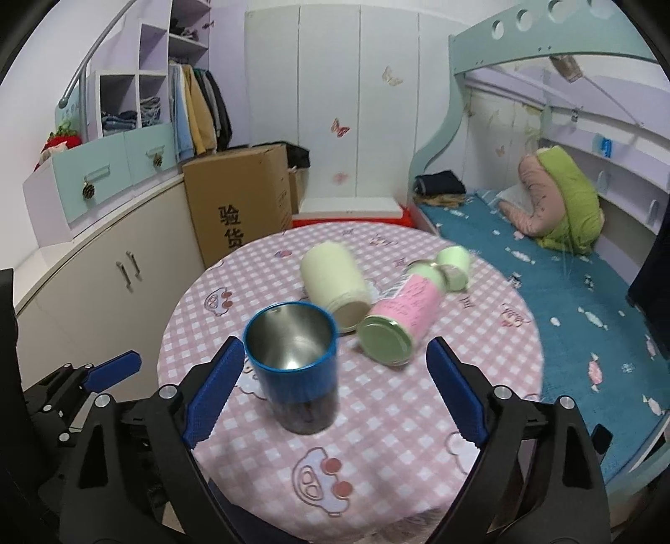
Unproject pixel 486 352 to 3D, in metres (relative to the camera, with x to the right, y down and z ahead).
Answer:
(0.191, 0.105, 0.272)

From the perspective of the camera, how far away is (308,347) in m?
0.179

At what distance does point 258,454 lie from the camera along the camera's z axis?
0.185 metres

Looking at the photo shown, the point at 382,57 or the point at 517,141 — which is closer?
the point at 382,57

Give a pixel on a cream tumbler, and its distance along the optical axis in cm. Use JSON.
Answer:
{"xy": [336, 285], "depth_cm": 29.7}

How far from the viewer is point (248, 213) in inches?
43.77

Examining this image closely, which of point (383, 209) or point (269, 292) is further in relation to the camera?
point (383, 209)

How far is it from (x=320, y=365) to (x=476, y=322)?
0.875 feet

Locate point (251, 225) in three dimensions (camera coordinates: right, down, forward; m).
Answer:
(-0.390, -0.204, 1.147)

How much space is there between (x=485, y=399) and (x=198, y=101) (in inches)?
61.15

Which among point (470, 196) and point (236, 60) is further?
point (470, 196)

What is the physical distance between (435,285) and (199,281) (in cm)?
38.8

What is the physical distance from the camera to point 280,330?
0.620 feet

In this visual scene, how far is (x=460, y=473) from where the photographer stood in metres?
0.156

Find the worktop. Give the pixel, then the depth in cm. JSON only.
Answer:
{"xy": [397, 438], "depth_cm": 19.8}

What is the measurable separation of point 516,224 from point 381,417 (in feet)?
5.114

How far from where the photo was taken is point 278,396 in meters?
0.162

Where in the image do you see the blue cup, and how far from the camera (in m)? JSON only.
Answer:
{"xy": [293, 360], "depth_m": 0.173}

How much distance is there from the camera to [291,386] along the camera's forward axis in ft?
0.504

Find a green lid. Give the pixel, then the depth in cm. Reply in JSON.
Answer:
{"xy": [386, 341], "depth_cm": 25.5}

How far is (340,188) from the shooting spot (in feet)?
5.833
